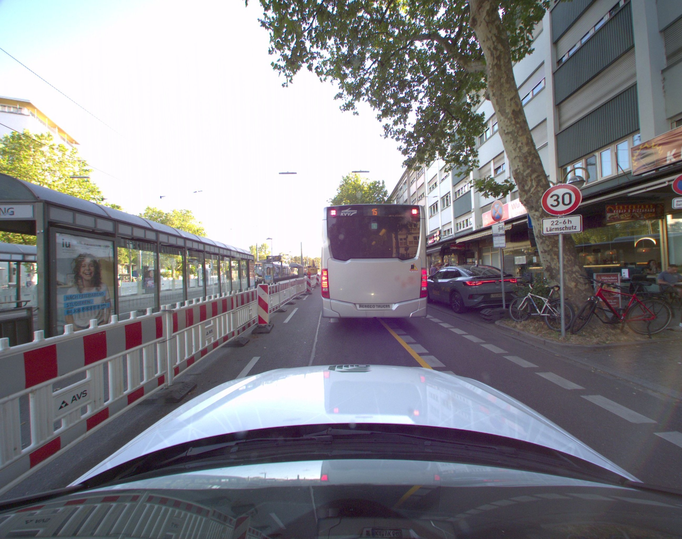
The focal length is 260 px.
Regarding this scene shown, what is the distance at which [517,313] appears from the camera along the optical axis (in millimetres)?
6591

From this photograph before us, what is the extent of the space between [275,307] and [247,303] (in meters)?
2.51

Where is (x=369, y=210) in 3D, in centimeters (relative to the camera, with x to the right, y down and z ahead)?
(56, -135, 605)

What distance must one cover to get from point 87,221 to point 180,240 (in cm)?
322

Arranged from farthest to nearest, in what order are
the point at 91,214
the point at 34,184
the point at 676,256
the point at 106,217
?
the point at 676,256
the point at 106,217
the point at 91,214
the point at 34,184

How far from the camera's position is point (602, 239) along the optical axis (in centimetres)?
1551

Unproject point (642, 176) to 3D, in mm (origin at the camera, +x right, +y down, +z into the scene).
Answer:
(7705, -2341, 6631)

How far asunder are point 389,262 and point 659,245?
9247 millimetres

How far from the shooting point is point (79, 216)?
15.4ft

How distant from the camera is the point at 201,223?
6726 cm

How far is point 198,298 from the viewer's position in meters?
3.96

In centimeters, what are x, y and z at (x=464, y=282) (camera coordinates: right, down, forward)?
(377, 44, 814)

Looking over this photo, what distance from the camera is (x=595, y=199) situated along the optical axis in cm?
800

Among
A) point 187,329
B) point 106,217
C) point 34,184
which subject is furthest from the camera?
point 106,217

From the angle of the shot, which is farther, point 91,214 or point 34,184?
point 91,214

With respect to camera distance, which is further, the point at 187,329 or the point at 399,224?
the point at 399,224

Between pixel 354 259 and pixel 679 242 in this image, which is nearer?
pixel 354 259

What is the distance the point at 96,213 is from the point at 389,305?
6.47 meters

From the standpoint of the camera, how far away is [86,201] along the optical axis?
5.23m

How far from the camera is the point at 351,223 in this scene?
6047 mm

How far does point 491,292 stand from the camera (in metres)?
7.81

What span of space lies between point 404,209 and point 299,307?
6.56m

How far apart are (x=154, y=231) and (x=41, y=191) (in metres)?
2.35
